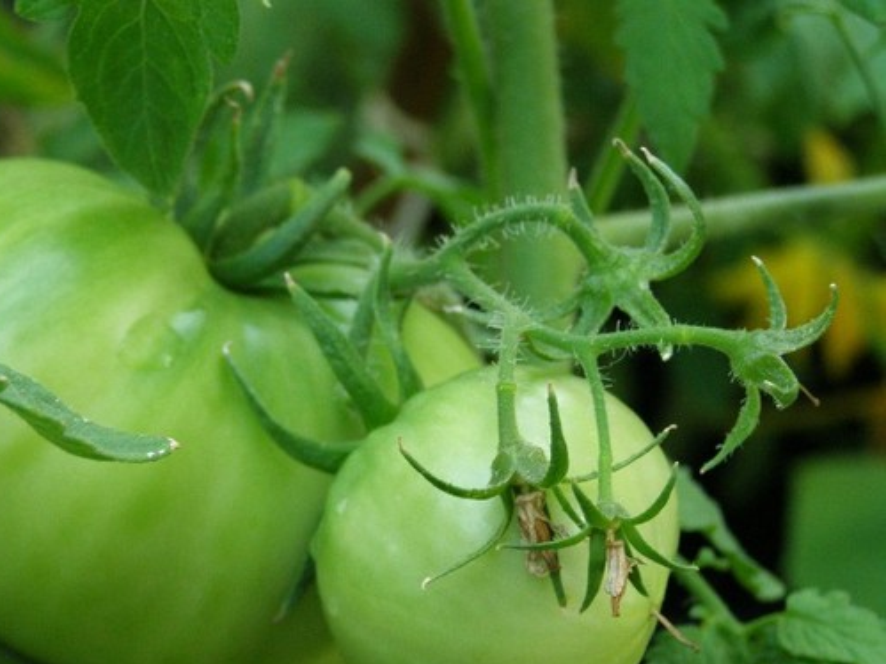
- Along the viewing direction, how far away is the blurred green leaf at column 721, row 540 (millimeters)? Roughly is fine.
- 343 mm
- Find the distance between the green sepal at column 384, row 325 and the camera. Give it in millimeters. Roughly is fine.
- 320 mm
